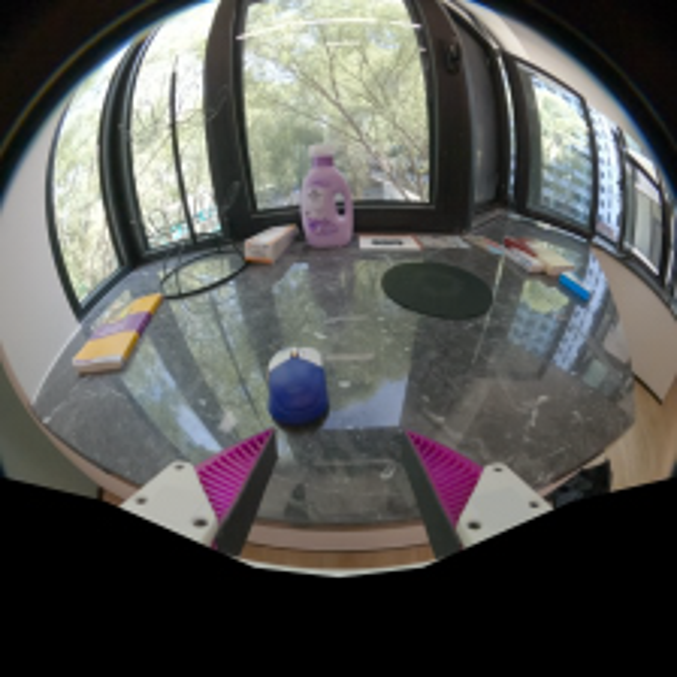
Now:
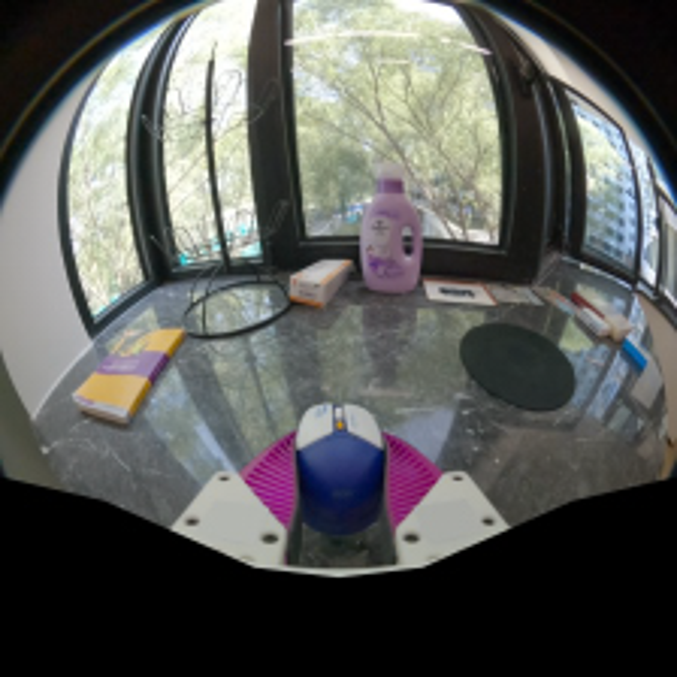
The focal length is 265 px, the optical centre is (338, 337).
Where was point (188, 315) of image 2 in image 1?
[164, 284]
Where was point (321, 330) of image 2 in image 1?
[272, 280]
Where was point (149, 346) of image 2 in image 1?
[134, 309]
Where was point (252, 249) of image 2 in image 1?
[211, 227]
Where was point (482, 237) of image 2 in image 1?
[412, 196]
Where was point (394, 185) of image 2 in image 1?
[325, 160]
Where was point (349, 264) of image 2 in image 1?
[293, 228]
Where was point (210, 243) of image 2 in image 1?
[171, 228]
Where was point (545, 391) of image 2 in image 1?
[458, 306]
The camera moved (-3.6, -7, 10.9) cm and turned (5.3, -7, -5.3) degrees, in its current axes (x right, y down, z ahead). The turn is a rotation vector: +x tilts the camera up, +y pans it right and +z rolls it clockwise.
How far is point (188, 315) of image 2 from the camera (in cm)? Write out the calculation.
In image 1: (164, 284)
Lens distortion: too large to triangulate
Depth by eye ≈ 53.7 cm
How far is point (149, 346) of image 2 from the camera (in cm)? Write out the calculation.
In image 1: (134, 309)
Lens distortion: too large to triangulate
Depth by eye ≈ 40.7 cm
